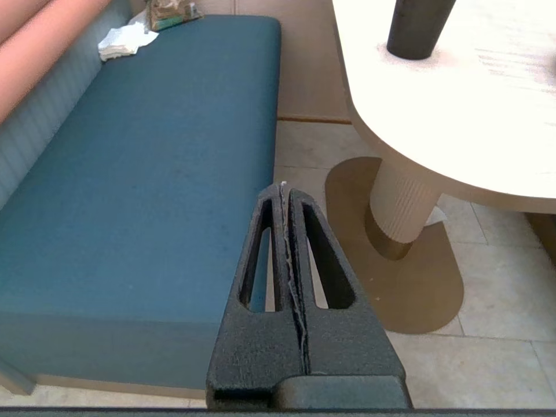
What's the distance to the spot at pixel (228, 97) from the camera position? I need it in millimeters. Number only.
977
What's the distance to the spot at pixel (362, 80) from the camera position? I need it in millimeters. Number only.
477
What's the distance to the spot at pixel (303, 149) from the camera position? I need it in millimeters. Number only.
1635
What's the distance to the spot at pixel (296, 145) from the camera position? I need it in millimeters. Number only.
1652
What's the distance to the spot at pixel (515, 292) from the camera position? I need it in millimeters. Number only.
1244
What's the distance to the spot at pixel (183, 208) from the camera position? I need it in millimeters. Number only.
705
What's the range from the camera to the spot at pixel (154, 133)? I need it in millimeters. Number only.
862
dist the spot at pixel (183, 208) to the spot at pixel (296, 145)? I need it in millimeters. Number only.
1019
